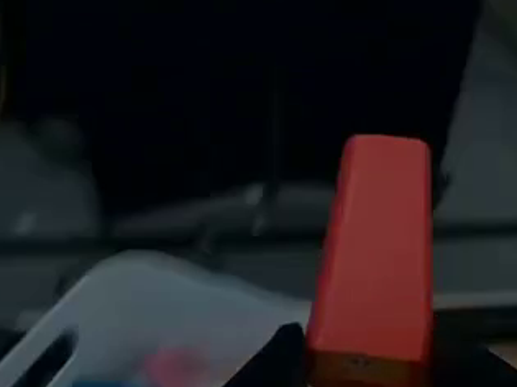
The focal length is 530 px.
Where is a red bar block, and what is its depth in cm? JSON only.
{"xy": [373, 256], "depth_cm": 11.4}
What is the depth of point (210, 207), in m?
1.757
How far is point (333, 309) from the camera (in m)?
0.104
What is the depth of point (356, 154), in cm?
14.0
